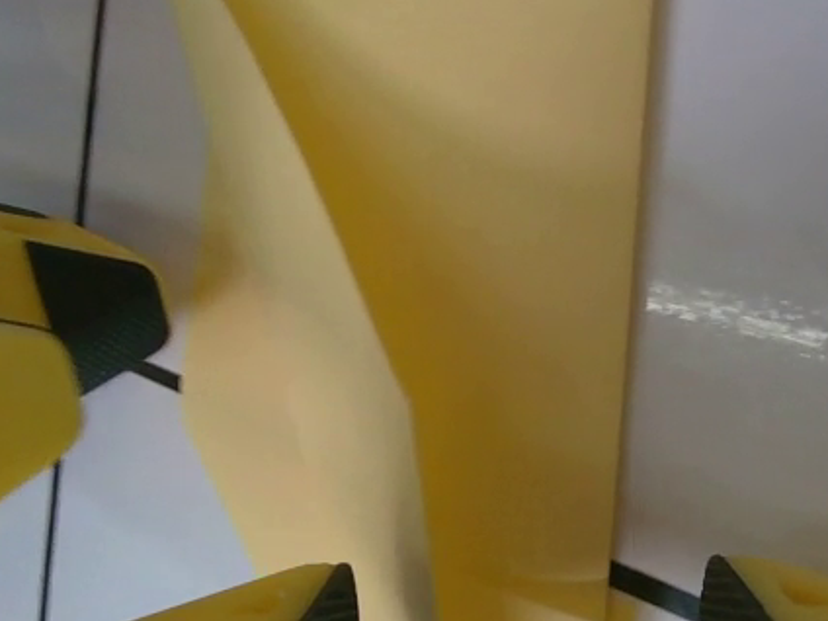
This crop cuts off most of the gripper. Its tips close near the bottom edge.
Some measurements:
| fingertips to the paper at column 475, row 231 along approach axis (cm) | 4.7 |
| claw alignment to the paper at column 475, row 231 (cm; use signs: + is right and down) | (-0.8, -3.0) |
